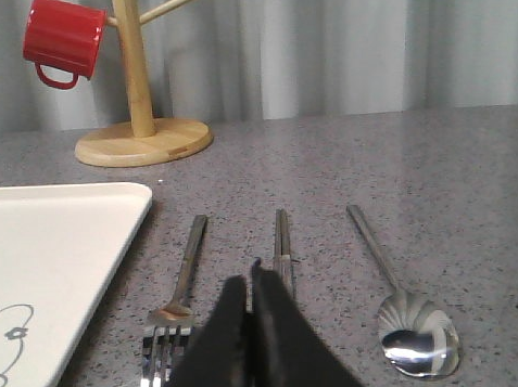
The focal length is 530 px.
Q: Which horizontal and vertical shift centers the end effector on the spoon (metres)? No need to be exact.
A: Jog 0.08 meters to the right and 0.09 meters down.
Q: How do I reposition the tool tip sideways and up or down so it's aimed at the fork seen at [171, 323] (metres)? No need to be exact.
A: The move is 0.04 meters to the left and 0.09 meters down.
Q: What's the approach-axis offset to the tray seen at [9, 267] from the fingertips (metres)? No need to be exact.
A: Estimated 0.21 meters.
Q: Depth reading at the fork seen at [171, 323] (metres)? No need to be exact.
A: It's roughly 0.26 meters from the lens.
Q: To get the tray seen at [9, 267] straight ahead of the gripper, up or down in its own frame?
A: In gripper coordinates, the vertical direction toward the tray seen at [9, 267] is down.
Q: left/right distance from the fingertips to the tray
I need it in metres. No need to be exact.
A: It comes to 0.16 meters to the left.
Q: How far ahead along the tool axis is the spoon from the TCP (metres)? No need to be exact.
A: That'd be 0.11 meters.
